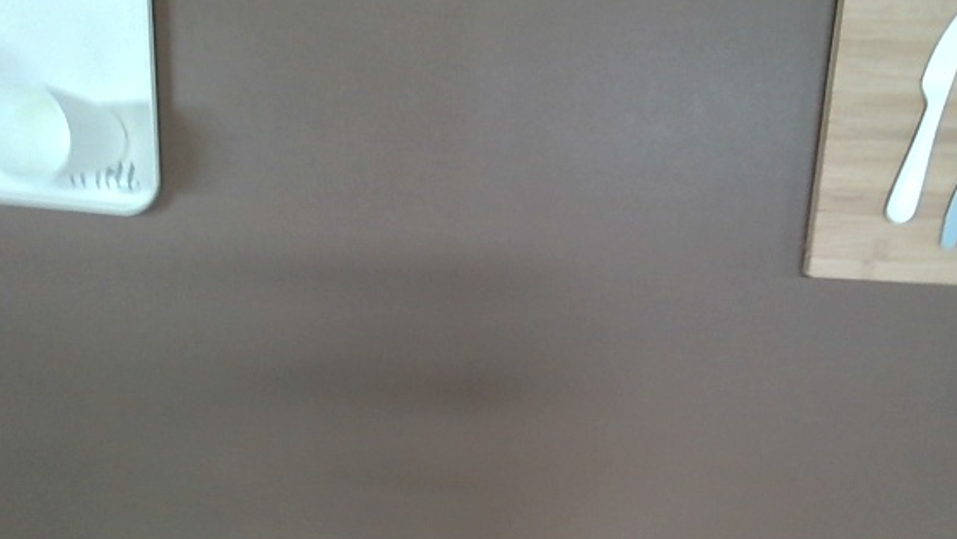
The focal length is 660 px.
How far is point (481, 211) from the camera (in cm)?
57.1
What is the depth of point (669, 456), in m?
0.61
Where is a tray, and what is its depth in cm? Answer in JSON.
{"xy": [101, 35], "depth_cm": 54.8}
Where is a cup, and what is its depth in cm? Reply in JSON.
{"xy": [35, 125], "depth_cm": 51.1}
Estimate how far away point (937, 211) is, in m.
0.54
